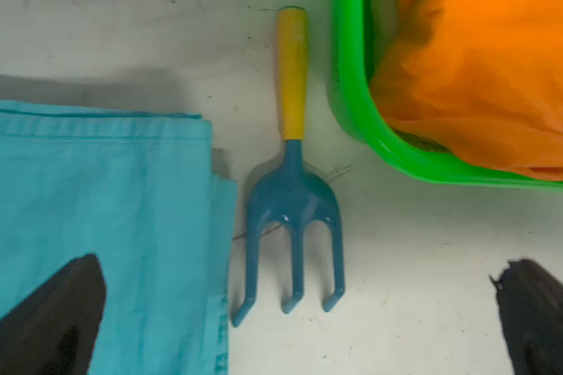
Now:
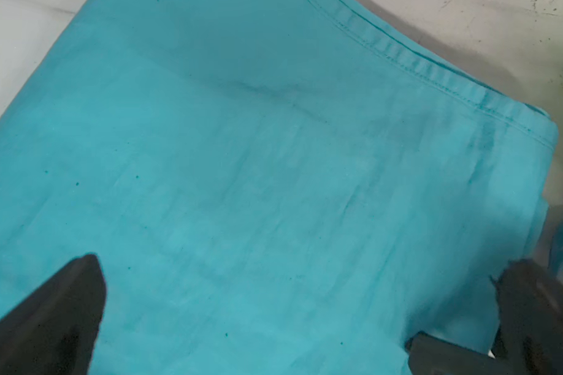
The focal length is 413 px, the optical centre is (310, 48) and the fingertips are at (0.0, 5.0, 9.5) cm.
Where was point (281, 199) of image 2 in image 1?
out of view
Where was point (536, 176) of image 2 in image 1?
[197, 176]
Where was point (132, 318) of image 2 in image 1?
out of view
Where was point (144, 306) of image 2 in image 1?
out of view
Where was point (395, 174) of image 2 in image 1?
[60, 249]
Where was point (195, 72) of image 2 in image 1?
out of view
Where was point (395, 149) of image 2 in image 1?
[54, 224]
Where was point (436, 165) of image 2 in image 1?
[103, 215]
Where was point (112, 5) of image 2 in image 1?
out of view
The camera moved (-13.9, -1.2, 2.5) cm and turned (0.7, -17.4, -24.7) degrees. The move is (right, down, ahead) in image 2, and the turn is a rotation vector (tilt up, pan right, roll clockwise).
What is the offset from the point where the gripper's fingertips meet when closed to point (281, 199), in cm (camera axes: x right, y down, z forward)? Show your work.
In image 1: out of view, so can't triangulate
Depth by eye ≈ 21.7 cm
Right of the camera ≈ -1.6 cm
Down from the camera ≈ 7.4 cm
From the fingertips = (right, down, depth) − fingertips = (-1.6, 7.4, 21.7) − (0.0, 5.0, 9.5) = (-1.6, 2.4, 12.2) cm
Between the fingers? no
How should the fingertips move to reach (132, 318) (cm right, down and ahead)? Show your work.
In image 1: out of view, so can't triangulate
Depth by eye ≈ 18.8 cm
Right of the camera ≈ -8.2 cm
Down from the camera ≈ 11.6 cm
From the fingertips = (right, down, depth) − fingertips = (-8.2, 11.6, 18.8) − (0.0, 5.0, 9.5) = (-8.2, 6.6, 9.3) cm
Between the fingers? no
